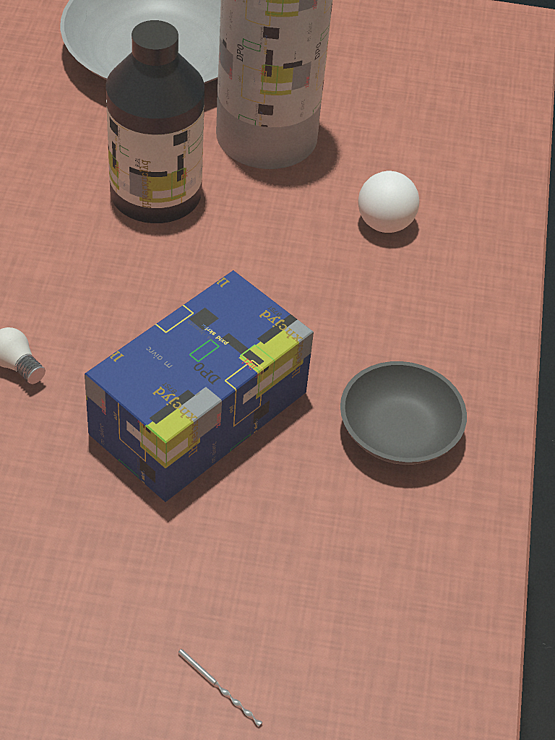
1. Can you tell how far point (168, 10) is from the camera? Round it.
115 centimeters
2. Can you tell how far point (457, 642) is from the camera? Round it.
81 centimeters
3. Can you tell how far the bowl located at (403, 412) is from the camera? Round it.
91 centimeters
4. Can you tell how far the ball located at (388, 201) is from the camera? Round it.
98 centimeters
5. Can you tell how far the bulb located at (19, 355) is from the camera? Round it.
90 centimeters
6. Can you tell how far the bottle located at (155, 128) is from the camera? Round it.
94 centimeters
7. Measure the bowl located at (403, 412) to the ball located at (388, 201), straight line. Round it.
16 centimeters
8. How do point (285, 504) and point (235, 90) compare, which is closer to the camera?
Point (285, 504)
